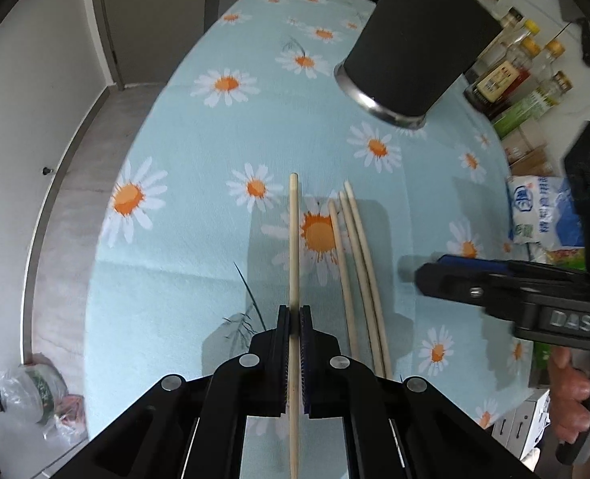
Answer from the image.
The picture puts the spot at [159, 192] at a depth of fifteen centimetres.
The camera is separated from the spot at [248, 104] by nineteen centimetres.
In the real scene, the spot at [134, 395] and the spot at [232, 235] are separated by twelve centimetres, point to point.
